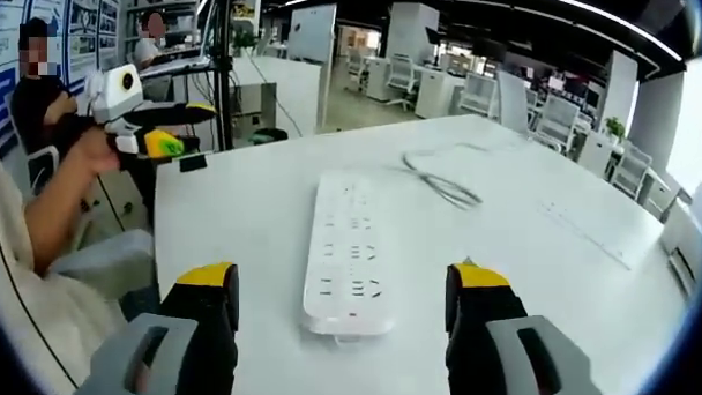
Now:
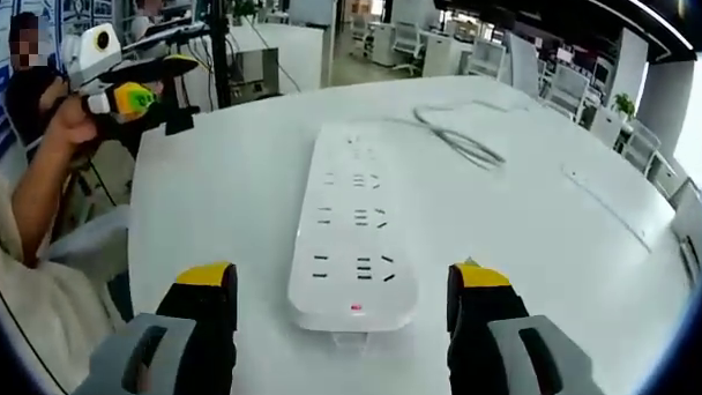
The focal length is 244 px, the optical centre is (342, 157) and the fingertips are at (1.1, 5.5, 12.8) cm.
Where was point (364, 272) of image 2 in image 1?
[358, 290]
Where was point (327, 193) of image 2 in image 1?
[329, 232]
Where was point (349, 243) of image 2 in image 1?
[346, 270]
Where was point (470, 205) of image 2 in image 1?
[447, 241]
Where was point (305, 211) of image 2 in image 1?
[312, 247]
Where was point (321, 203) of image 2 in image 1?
[324, 241]
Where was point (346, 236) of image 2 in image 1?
[345, 265]
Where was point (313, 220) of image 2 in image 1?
[319, 253]
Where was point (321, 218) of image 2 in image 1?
[325, 252]
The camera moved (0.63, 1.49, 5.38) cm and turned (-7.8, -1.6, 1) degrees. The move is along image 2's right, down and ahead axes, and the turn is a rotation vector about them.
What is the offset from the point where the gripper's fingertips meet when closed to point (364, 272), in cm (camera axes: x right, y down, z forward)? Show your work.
Match in image 1: (358, 290)
Lens distortion: too large to triangulate
Estimated depth ≈ 12.6 cm
Right of the camera ≈ 1.3 cm
Down from the camera ≈ 6.5 cm
Offset = (right, down, depth) - fingertips = (1.3, 6.5, 12.6) - (1.1, 5.5, 12.8) = (0.2, 1.0, -0.2) cm
If I closed now, would that point be between the fingertips? yes
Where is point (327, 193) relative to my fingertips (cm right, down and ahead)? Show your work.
Match in image 1: (329, 232)
Lens distortion: small
Corrected for the turn = (329, 232) rotated by (7.8, 1.6, -1) degrees = (337, 197)
Parallax in x = 337 - 327 = 10 px
Pixels from centre = 337 - 342 = -5 px
Depth = (focal length × move right - pixels from centre × move ahead) / parallax = (244 × 0.63 - (-5) × 5.38) / 10 = (153.72 - (-26.9)) / 10 = 180.62 / 10 = 18.1 cm
Right of the camera = (x - centre x) × depth / focal length = (327 - 342) × 18.1 / 244 = -1.1 cm
Down from the camera = (y - centre y) × depth / focal length = (193 - 157) × 18.1 / 244 = 2.7 cm
Offset = (right, down, depth) - fingertips = (-1.1, 2.7, 18.1) - (1.1, 5.5, 12.8) = (-2.2, -2.8, 5.3) cm
If I closed now, would that point be between the fingertips? no
